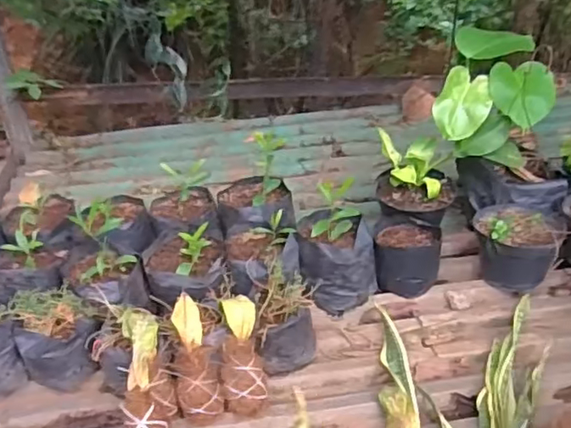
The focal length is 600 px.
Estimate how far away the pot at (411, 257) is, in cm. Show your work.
Opposite edges: (407, 217), (407, 299)
Real size ≈ 16.9 cm
Size in pixels = 299 − 217 = 82 px
Distance from the camera = focal length × real size / size in pixels = 600 × 16.9 / 82 = 123.7 cm
